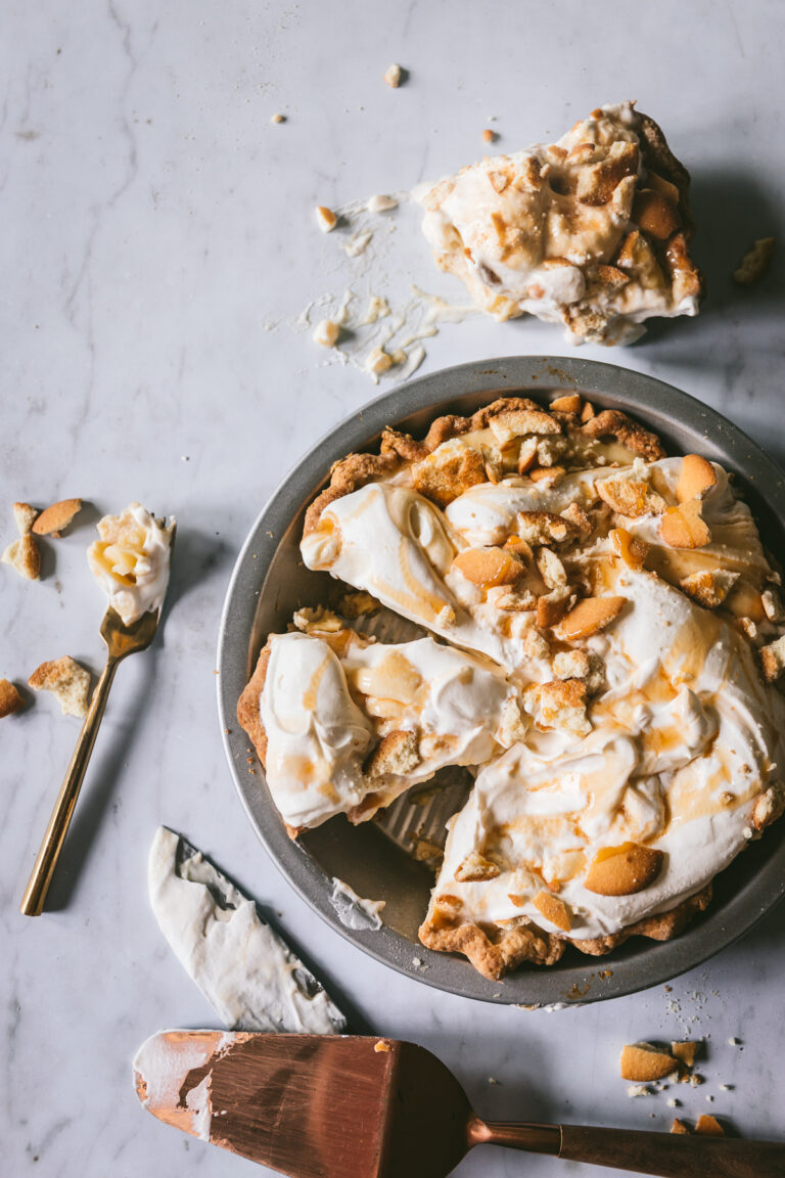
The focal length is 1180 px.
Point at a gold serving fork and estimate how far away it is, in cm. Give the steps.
Location: (84, 751)
Opposite edges: (28, 913), (172, 535)
Size in the image = sqrt((172 - 28)**2 + (913 - 535)**2) = 404 px
Actual size ~ 17.0 cm
Distance = focal length * actual size / size in the image = 1180 * 17.0 / 404 = 49.7 cm
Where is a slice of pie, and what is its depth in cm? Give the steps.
Location: (367, 719)
Opposite edges: (245, 728), (515, 703)
Size in the image = sqrt((515 - 245)**2 + (728 - 703)**2) = 271 px
Actual size ~ 9.6 cm
Distance = focal length * actual size / size in the image = 1180 * 9.6 / 271 = 41.8 cm
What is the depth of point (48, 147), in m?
0.520
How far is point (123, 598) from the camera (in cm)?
49.2
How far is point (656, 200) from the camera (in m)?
0.442
